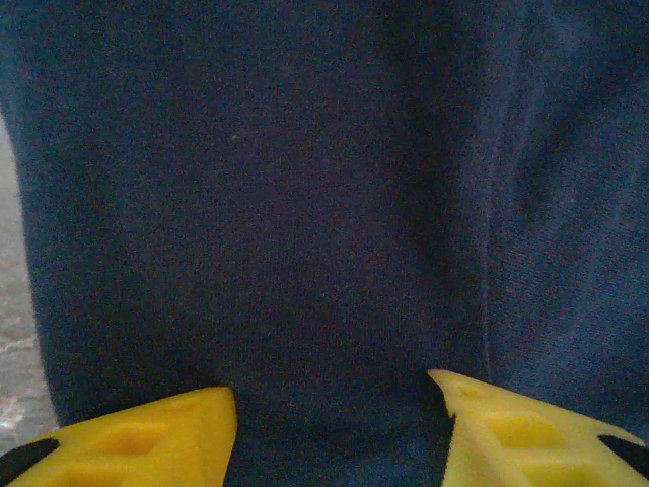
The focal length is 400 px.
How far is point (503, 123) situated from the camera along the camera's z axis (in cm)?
9.2

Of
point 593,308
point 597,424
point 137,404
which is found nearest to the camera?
point 597,424

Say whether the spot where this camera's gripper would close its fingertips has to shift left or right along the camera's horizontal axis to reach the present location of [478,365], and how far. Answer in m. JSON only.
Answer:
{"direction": "right", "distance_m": 0.039}

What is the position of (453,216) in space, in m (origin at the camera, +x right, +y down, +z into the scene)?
(0.031, -0.006, 0.092)

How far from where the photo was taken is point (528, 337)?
0.338 ft

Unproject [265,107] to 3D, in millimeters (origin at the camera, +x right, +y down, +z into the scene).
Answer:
(-11, -28, 81)

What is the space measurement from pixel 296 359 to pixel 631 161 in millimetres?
98

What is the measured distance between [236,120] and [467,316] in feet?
0.231

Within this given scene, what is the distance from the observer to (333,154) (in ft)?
0.285

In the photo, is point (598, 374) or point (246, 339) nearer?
point (246, 339)

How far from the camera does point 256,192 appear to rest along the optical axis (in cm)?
8.4

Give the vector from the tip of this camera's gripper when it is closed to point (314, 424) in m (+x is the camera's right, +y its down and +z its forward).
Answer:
(-0.002, 0.009, 0.003)

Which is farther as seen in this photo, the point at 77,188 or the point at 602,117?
the point at 602,117

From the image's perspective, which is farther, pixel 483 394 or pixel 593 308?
pixel 593 308

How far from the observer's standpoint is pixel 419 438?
103 mm

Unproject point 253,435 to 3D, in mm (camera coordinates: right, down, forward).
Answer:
(-16, 46, 95)

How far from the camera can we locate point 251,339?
3.47 inches

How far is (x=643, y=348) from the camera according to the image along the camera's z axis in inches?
4.48

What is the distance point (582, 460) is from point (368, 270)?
51 mm

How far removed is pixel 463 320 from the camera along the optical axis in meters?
0.098

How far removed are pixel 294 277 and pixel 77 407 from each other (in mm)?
55

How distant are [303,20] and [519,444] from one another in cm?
8.9

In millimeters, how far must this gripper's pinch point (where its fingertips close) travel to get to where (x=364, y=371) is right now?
11

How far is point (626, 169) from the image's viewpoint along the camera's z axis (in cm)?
10.1

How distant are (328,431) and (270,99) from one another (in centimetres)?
7.9

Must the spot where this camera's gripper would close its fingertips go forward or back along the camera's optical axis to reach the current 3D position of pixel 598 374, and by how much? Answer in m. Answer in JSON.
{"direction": "forward", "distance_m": 0.019}

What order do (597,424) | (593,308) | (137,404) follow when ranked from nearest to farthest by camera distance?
(597,424) → (137,404) → (593,308)
